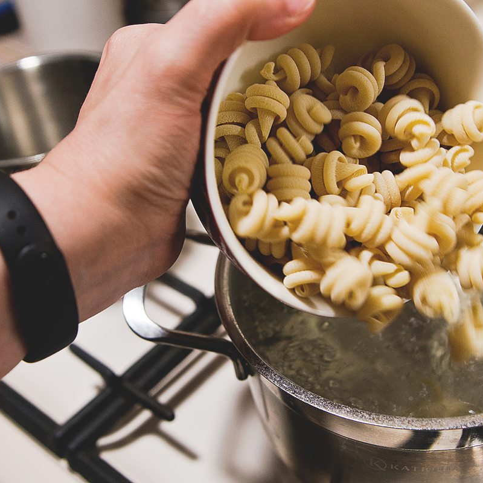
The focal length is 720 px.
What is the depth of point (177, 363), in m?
0.32
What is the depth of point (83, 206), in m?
0.24
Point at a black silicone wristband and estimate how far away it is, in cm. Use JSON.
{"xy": [26, 261], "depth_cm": 22.4}
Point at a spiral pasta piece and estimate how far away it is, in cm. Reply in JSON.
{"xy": [298, 67], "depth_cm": 25.5}
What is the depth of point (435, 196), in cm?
24.2
